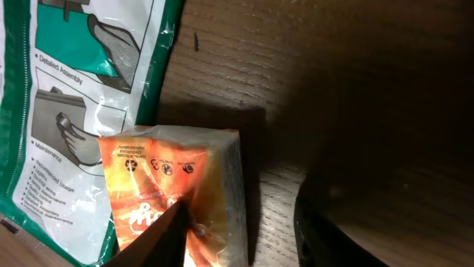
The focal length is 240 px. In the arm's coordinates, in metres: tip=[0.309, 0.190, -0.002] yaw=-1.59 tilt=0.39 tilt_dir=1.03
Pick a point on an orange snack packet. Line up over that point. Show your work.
Orange snack packet: pixel (168, 162)
Going straight down, the gripper lands at: (234, 220)
Error right in the picture ≈ -0.018 m
Error up in the picture ≈ 0.028 m
Picture right, in the arm's axes = (cos(yaw), sin(yaw)) = (cos(-1.59), sin(-1.59)) = (-0.019, -1.000)
Picture up, in the arm's axes = (-sin(yaw), cos(yaw)) = (1.000, -0.019)
Move = error right × picture right + error up × picture up = -0.018 × (-0.019, -1.000) + 0.028 × (1.000, -0.019) = (0.028, 0.017) m
Target = tip + move = (0.309, 0.190) + (0.028, 0.017) = (0.337, 0.207) m
Length of the move = √(0.028² + 0.017²) = 0.033 m
Lined up before moving (within 0.02 m)? 0.033 ≥ 0.02, so no
